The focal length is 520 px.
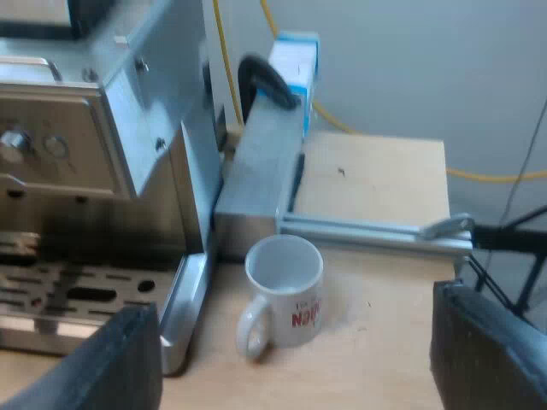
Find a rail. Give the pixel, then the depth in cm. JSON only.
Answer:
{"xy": [265, 171], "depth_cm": 68.4}

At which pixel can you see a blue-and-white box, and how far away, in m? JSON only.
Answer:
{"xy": [295, 64], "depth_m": 0.886}

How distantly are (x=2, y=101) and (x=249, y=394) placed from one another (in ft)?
1.17

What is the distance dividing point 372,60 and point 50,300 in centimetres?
102.7

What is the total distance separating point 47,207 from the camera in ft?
1.97

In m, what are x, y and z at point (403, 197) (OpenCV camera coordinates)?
(0.180, -0.025, 0.768)

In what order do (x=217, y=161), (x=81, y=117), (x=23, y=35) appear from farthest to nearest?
(x=217, y=161) → (x=23, y=35) → (x=81, y=117)

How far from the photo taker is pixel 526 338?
3.32 inches

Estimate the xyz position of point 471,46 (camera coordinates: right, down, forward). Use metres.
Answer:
(0.459, -0.406, 1.271)

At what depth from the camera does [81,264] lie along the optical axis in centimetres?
60.1

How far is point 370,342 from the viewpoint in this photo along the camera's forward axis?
58.6 cm

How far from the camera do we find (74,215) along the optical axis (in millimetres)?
603

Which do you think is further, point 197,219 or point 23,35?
point 197,219

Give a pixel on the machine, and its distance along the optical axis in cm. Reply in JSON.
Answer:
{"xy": [111, 128], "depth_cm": 37.6}

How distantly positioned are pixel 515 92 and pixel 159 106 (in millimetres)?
1140

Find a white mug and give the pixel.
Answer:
(286, 290)

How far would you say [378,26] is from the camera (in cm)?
127.2

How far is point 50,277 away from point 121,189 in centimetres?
23.4

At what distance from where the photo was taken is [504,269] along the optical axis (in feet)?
5.44

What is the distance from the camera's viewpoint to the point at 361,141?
878mm
